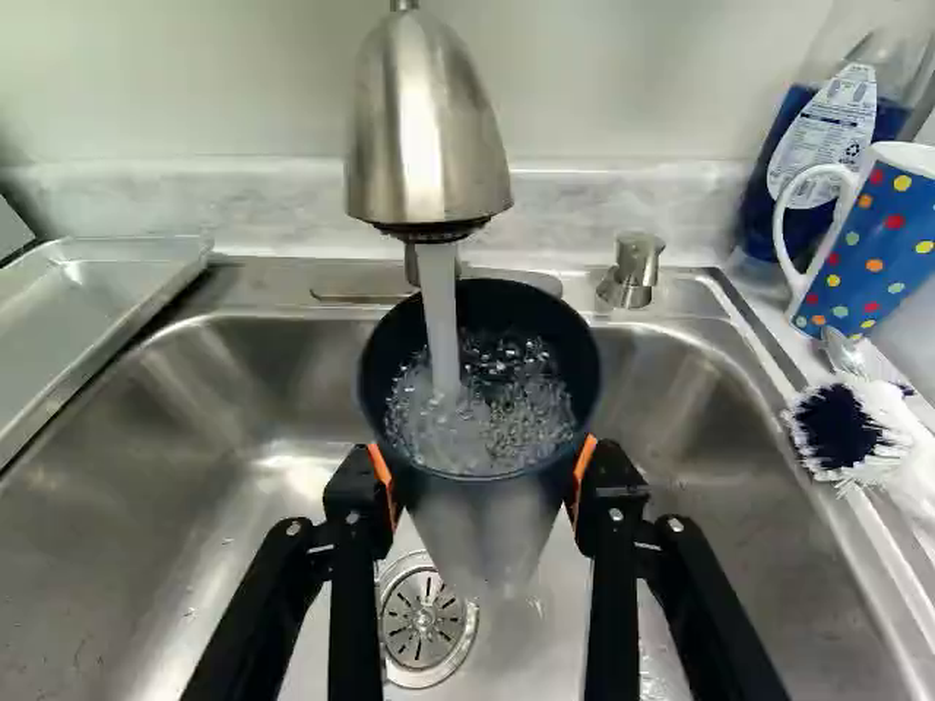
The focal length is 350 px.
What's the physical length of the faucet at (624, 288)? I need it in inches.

2.7in

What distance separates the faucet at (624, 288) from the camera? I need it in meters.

0.343m

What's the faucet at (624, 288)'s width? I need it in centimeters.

4.3cm

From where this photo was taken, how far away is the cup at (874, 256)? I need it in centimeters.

25.1cm

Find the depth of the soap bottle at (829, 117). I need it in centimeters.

26.8cm

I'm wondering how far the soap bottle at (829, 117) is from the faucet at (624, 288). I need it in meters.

0.200m

